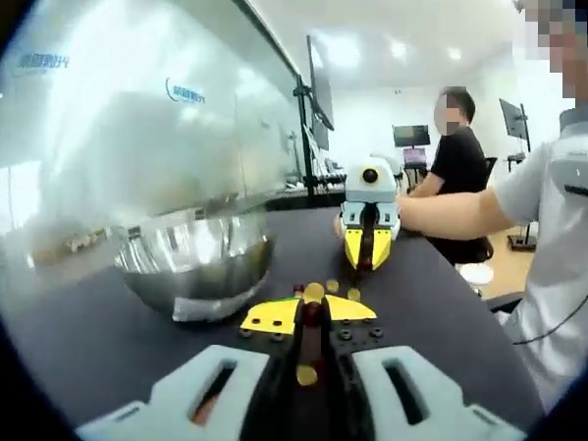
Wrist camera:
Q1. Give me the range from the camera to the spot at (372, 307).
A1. Roughly 212 millimeters from the viewpoint.

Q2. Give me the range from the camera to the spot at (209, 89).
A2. Roughly 781 millimeters from the viewpoint.

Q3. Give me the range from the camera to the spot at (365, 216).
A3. Roughly 319 millimeters from the viewpoint.

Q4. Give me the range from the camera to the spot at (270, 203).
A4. Roughly 1412 millimeters from the viewpoint.

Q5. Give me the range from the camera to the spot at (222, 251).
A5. Roughly 280 millimeters from the viewpoint.

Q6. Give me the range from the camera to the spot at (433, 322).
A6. Roughly 158 millimeters from the viewpoint.

